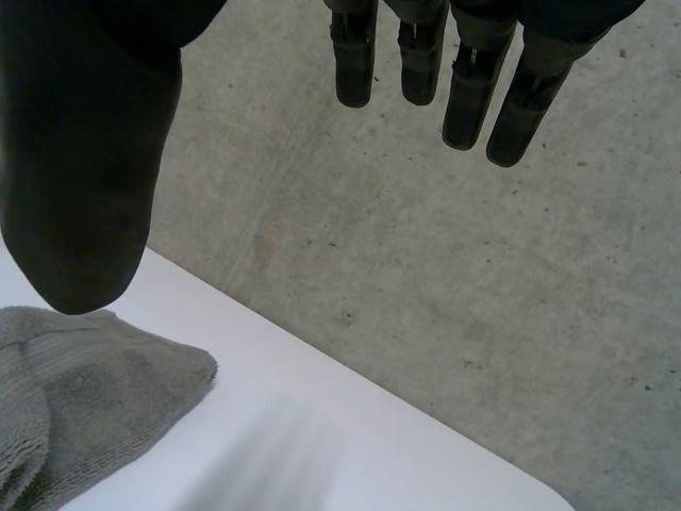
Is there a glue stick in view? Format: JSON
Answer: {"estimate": false}
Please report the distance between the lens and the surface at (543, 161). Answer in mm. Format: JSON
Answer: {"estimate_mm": 597}
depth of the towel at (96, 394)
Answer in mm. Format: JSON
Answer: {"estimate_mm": 390}
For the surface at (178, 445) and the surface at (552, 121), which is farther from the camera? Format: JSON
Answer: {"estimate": "surface at (552, 121)"}
